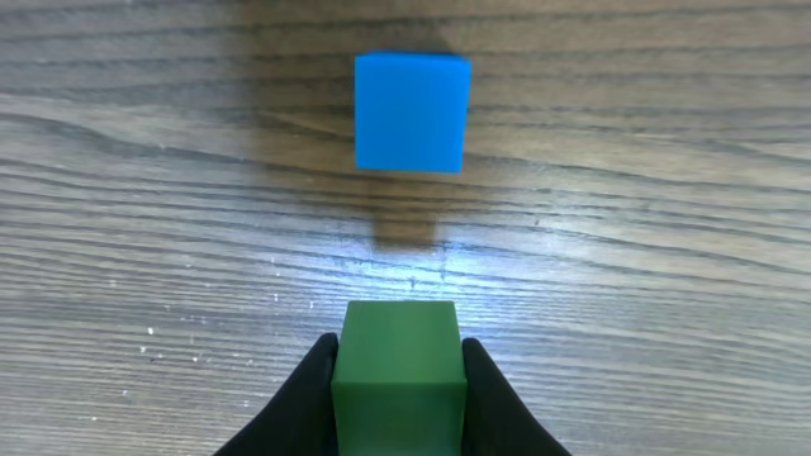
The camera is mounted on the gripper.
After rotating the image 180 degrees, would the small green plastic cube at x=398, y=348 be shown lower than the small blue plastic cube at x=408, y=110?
no
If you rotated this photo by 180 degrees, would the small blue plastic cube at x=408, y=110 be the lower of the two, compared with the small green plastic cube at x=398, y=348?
yes
